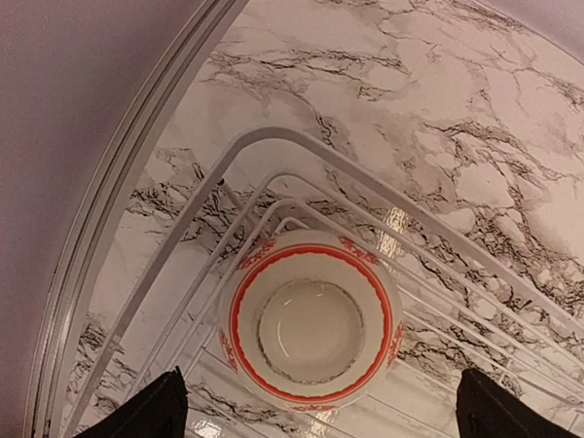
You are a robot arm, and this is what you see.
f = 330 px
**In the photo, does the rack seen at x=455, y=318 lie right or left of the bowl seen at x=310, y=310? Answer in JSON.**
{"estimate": "right"}

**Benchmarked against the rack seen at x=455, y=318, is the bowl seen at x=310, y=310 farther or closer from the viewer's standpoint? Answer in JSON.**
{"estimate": "closer"}

